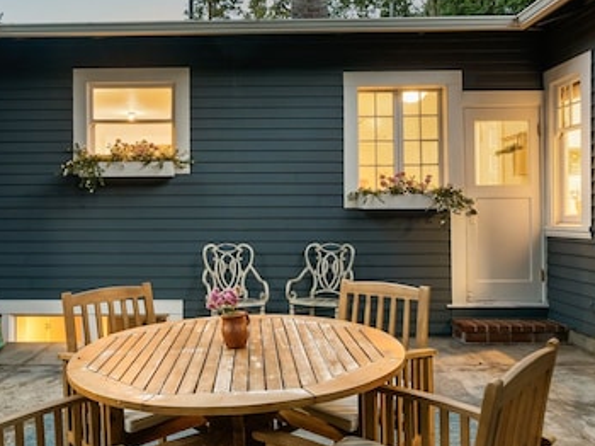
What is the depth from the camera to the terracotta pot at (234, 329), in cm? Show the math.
Edge pixels: (234, 310), (234, 349)
Real size across the view ~ 14.7 cm
Size in the image = 349 - 310 = 39 px
Focal length ~ 520 px
Distance = focal length * real size / size in the image = 520 * 14.7 / 39 = 196.0 cm
